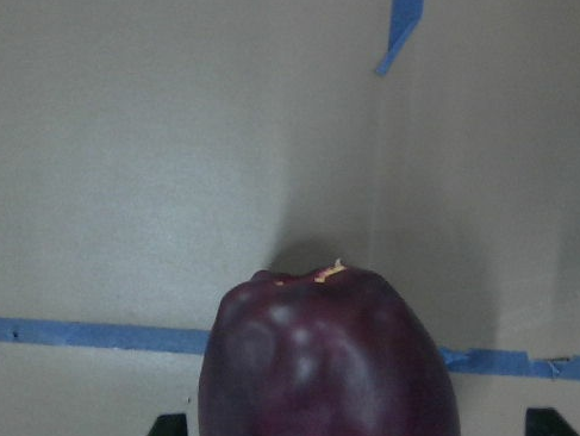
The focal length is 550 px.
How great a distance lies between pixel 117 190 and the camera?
0.644 ft

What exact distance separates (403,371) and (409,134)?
7.8 centimetres

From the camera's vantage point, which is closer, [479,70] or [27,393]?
[479,70]

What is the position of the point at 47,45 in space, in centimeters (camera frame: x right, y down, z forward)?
(-8.1, -5.7, 18.8)

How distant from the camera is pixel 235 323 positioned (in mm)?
154

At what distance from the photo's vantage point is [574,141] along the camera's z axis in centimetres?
17.7

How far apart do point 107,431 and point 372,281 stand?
126mm

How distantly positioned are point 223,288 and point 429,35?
4.36 inches

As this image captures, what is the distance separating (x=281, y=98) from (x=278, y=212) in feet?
0.127

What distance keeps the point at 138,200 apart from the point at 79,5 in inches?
2.62

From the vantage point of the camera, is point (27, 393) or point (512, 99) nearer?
point (512, 99)

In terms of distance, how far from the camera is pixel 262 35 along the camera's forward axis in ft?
0.592

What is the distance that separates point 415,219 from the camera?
0.188 m

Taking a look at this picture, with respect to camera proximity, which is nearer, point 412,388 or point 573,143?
point 412,388

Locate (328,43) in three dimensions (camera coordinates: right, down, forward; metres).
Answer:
(0.012, -0.056, 0.179)

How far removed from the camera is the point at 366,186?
187 mm

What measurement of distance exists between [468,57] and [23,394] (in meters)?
0.204

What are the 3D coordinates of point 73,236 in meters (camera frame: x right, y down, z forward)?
(-0.077, 0.007, 0.202)

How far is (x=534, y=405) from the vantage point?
7.79 inches

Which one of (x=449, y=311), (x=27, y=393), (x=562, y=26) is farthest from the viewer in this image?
(x=27, y=393)

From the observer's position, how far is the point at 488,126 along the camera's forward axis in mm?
179

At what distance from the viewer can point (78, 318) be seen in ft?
0.683

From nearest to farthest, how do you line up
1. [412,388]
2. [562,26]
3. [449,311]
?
[412,388] → [562,26] → [449,311]
